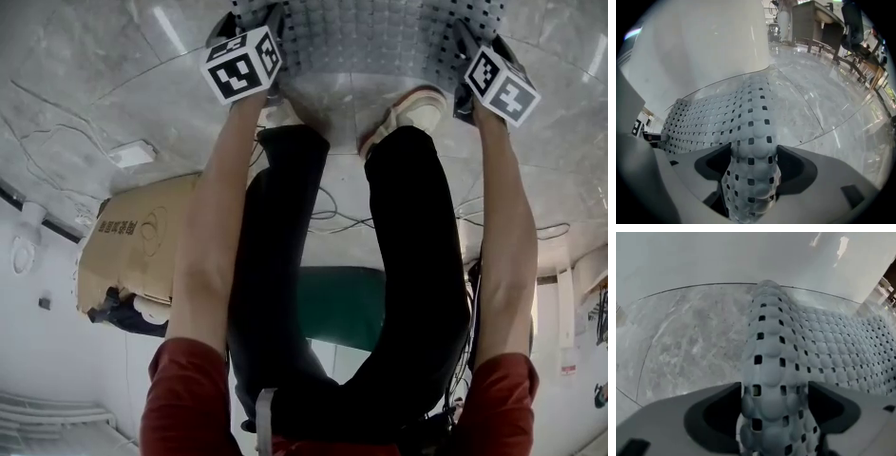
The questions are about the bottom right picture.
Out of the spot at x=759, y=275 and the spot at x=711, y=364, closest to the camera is the spot at x=711, y=364.
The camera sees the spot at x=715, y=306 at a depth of 212 millimetres.
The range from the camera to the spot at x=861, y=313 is 216 millimetres.
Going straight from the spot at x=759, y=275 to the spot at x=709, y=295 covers 152 millimetres.
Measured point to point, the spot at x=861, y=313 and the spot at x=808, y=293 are 246 millimetres apart.
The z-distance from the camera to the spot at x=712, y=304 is 216 millimetres.
